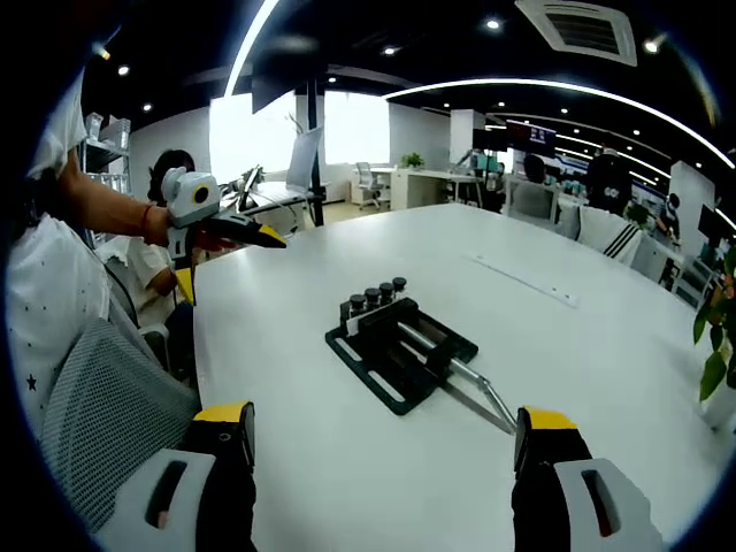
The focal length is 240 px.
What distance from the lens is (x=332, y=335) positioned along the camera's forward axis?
31.7cm

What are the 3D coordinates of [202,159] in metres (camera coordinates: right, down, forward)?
(-2.915, -2.195, 2.837)

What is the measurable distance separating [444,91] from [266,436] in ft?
19.183

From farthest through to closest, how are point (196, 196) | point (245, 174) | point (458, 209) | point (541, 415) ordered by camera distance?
point (245, 174), point (458, 209), point (196, 196), point (541, 415)

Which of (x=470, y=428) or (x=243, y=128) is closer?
(x=470, y=428)

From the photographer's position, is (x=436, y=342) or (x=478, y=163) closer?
(x=436, y=342)

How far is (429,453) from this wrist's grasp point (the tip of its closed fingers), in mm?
109

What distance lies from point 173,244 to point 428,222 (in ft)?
2.481

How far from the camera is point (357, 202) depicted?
4.573m

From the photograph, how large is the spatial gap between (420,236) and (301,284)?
387 millimetres

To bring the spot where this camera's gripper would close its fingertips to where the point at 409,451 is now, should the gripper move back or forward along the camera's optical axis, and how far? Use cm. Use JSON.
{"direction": "forward", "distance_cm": 5.9}

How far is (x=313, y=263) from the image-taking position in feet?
1.716

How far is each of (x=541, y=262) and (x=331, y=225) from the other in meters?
0.655

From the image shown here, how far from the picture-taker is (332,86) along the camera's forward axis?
3.459 meters

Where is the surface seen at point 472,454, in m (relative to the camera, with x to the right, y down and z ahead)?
(0.086, 0.149, 0.174)

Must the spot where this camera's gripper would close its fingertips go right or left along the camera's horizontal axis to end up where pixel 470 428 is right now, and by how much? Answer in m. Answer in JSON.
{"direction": "right", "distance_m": 0.087}

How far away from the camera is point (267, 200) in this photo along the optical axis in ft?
2.441

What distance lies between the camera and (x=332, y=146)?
4.122m

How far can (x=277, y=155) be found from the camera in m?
3.626

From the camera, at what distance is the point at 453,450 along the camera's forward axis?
0.595 ft

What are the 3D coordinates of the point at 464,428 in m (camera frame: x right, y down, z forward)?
(0.084, 0.134, 0.201)

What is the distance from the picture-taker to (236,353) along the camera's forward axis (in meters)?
0.284

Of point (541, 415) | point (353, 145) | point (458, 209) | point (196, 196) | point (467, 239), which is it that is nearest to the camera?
point (541, 415)

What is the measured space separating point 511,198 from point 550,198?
0.352 meters

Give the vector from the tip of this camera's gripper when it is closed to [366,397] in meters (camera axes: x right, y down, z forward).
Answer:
(-0.016, 0.050, 0.113)

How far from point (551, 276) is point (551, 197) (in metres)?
1.582

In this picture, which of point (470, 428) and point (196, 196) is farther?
point (196, 196)
